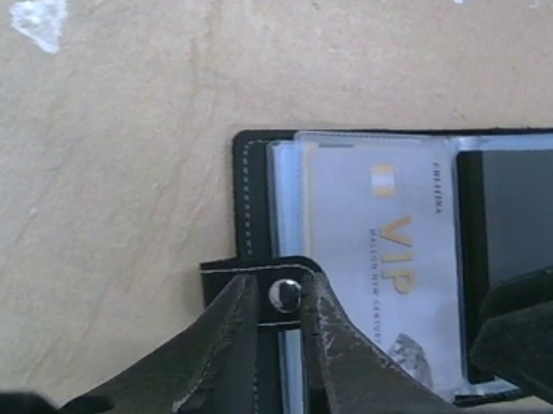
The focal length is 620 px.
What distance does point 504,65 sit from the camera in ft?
0.782

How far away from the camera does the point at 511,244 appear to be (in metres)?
0.227

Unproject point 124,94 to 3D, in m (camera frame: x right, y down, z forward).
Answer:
(-0.048, -0.036, 0.195)

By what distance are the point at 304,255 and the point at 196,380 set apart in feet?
0.384

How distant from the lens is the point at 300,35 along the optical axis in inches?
8.37

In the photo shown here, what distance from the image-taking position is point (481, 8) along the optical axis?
0.235 metres

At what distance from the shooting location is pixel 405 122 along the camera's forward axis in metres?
0.224

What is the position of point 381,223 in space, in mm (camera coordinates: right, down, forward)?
(36, 6, 208)

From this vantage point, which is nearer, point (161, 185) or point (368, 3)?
point (161, 185)

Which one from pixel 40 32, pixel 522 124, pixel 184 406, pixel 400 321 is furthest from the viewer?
pixel 522 124

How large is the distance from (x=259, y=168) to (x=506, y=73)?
0.366 ft

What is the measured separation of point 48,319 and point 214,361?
0.366ft

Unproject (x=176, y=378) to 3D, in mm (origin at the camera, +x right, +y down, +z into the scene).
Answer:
(-14, 23, 86)

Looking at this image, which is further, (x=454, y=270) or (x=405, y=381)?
(x=454, y=270)

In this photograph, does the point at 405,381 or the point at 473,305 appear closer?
the point at 405,381

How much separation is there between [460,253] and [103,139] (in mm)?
128

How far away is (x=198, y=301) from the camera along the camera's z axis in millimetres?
201

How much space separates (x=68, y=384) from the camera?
189 millimetres

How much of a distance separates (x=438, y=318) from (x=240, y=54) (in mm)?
114

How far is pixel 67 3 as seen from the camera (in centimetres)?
19.0

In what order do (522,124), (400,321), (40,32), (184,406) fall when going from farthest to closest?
1. (522,124)
2. (400,321)
3. (40,32)
4. (184,406)

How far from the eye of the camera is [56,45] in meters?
0.189

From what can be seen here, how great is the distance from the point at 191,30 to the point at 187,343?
0.129 meters
